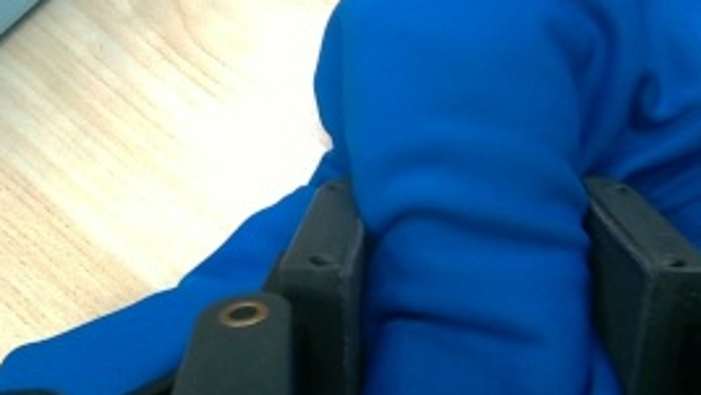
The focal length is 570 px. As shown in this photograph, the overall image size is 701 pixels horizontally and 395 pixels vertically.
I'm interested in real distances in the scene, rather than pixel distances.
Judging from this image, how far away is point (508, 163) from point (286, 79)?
0.235 feet

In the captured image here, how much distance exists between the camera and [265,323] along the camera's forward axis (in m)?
0.07

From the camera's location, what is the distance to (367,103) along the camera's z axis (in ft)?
0.29

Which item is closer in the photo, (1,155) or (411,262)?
(411,262)

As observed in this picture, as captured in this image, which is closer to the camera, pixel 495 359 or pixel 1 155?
pixel 495 359

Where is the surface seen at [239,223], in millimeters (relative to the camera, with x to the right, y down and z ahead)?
(-23, 5, 124)

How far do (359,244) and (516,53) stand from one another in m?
0.04

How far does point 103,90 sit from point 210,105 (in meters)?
0.03

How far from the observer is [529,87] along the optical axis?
3.25 inches

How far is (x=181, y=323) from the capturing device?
0.09 metres

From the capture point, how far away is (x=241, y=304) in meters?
0.07

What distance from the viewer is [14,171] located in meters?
0.14

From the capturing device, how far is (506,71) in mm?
83

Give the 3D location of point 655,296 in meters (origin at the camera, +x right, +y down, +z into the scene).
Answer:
(0.038, 0.012, 0.067)

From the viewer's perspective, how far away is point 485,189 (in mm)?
80

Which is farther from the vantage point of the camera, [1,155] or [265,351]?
[1,155]

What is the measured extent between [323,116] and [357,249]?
0.174ft
